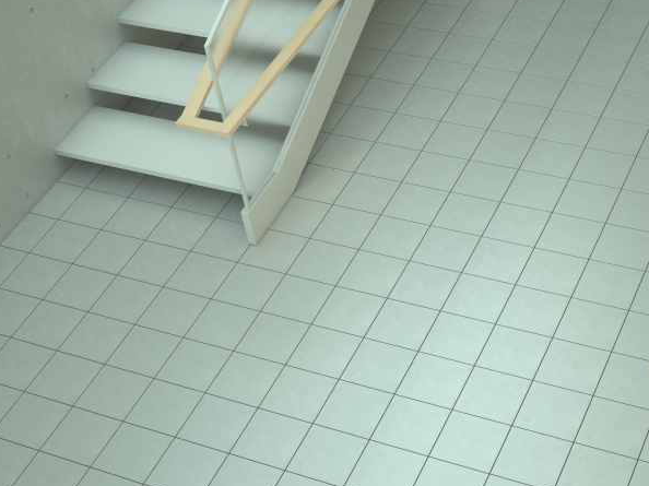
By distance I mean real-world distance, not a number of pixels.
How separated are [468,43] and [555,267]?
2351mm

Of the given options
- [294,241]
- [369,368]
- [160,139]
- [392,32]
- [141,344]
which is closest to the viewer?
[369,368]

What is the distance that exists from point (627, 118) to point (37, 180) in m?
3.76

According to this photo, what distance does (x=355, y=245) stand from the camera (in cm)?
583

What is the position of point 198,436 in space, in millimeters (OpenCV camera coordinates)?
(-665, 957, 4846)

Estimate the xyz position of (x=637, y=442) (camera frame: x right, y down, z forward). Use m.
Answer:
(1.52, 0.91, 4.42)

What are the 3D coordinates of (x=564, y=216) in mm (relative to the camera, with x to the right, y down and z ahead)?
(1408, -154, 5782)

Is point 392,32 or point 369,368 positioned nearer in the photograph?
point 369,368

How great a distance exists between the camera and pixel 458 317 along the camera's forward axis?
5260mm

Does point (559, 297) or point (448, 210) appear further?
point (448, 210)

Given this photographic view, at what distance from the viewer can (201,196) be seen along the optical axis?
6.39 m

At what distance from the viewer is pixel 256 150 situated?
5.84 metres

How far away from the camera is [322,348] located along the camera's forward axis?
5213 millimetres

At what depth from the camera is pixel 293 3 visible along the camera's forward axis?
19.7 feet

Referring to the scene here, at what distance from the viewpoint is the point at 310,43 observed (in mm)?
6249

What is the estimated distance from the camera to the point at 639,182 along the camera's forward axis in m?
5.92

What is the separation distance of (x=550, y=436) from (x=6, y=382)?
9.81ft

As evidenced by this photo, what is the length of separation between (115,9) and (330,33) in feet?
5.07

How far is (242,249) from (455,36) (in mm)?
2478

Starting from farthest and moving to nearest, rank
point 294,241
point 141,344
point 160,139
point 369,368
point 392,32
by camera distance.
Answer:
point 392,32 > point 160,139 > point 294,241 > point 141,344 > point 369,368

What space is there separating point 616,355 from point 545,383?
0.42 meters

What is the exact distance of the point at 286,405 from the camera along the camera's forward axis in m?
4.93

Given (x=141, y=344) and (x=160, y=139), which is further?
(x=160, y=139)
